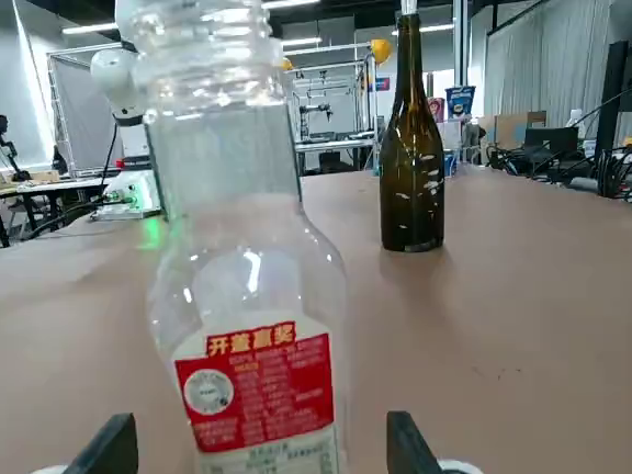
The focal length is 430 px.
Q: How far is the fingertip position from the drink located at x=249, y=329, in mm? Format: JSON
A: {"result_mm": 61}
